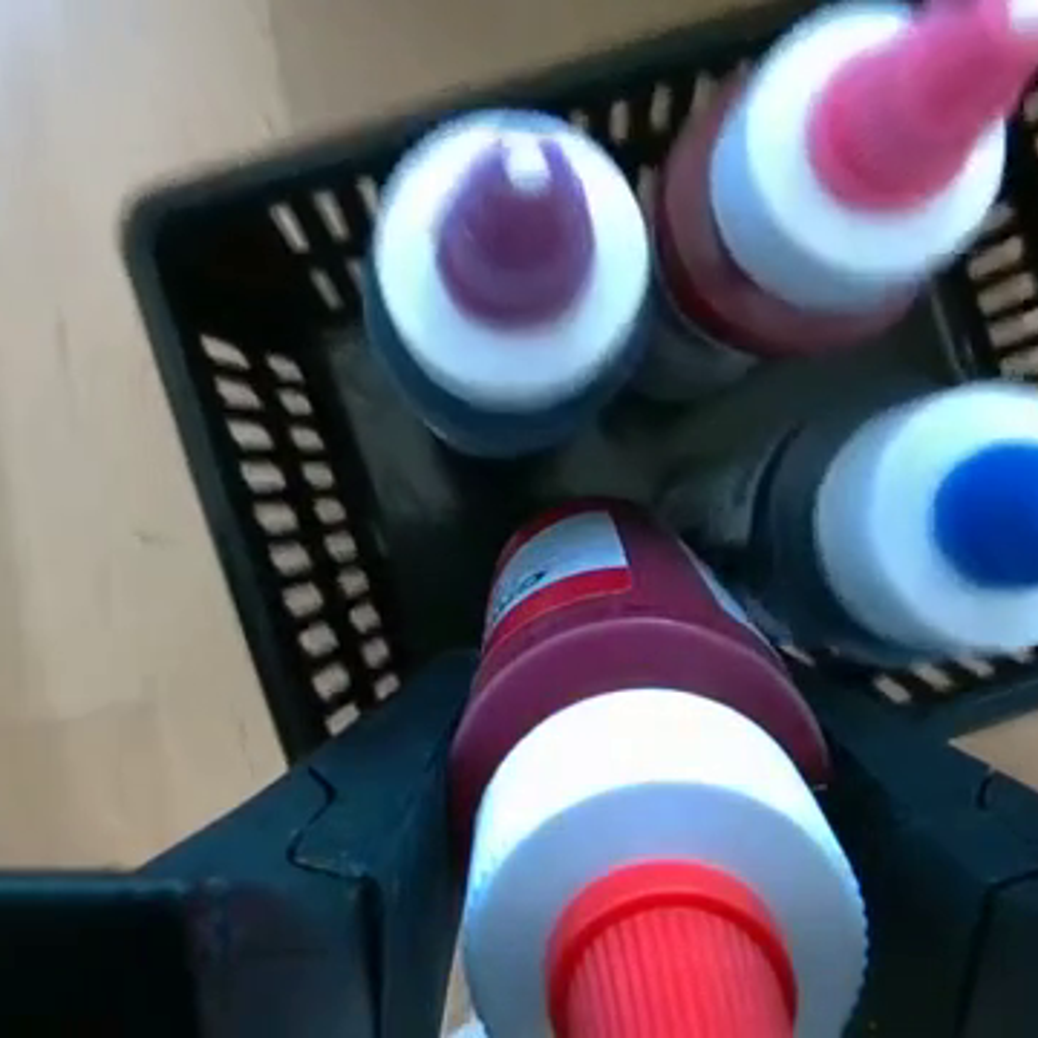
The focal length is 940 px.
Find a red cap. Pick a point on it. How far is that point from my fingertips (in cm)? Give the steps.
Where the fingertips would meet: pixel (611, 691), depth ≈ 11.0 cm
Red cap: pixel (667, 950), depth ≈ 5.2 cm
Forward = object depth − fingertip depth = 5.2 − 11.0 = -5.8 cm
Right of the fingertips ≈ -0.2 cm
Down from the fingertips ≈ 0.4 cm
Distance = √(forward² + right² + down²) = √((-5.8)² + (-0.2)² + 0.4²) = 5.8 cm
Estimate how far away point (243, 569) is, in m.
0.134
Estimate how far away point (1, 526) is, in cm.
18.5
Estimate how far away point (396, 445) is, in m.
0.186
